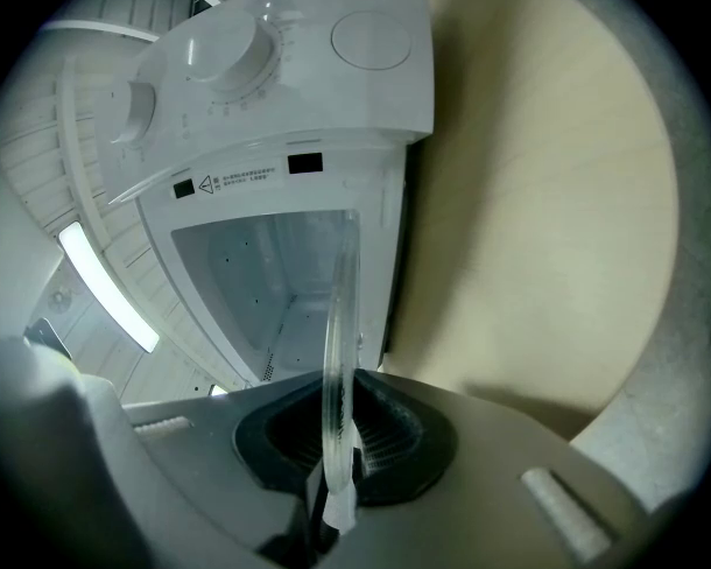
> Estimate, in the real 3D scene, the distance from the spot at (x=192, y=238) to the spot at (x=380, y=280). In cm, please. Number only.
21.5
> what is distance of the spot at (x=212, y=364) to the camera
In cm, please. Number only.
218.3
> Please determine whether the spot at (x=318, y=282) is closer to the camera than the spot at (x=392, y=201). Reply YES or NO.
NO
